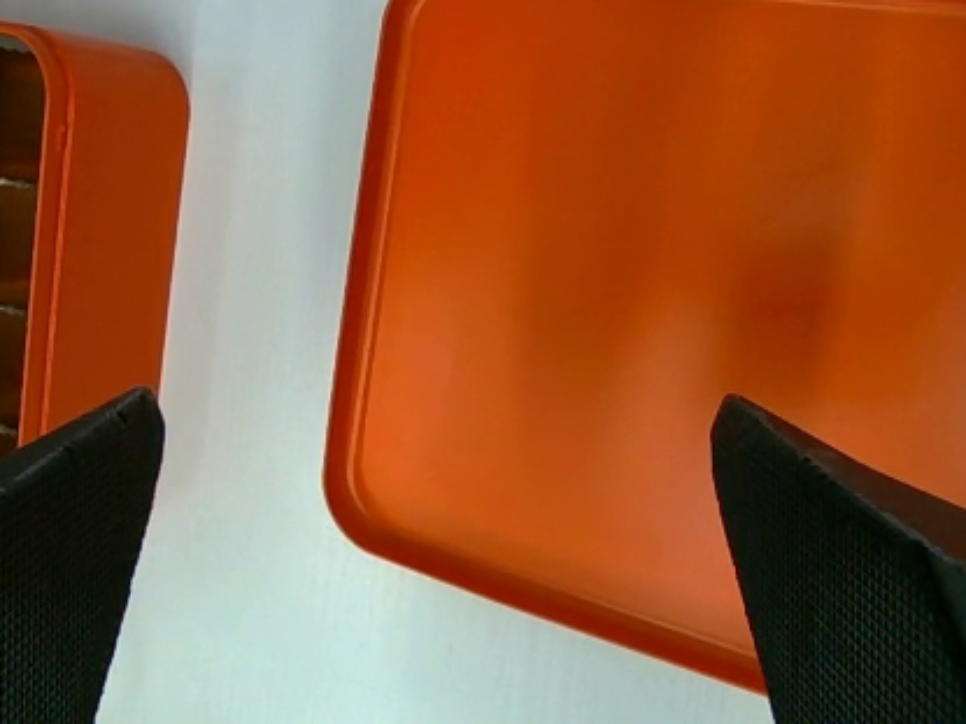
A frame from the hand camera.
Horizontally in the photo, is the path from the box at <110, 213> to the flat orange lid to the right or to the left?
right
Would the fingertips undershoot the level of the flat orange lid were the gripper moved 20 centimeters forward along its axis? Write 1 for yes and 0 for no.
0
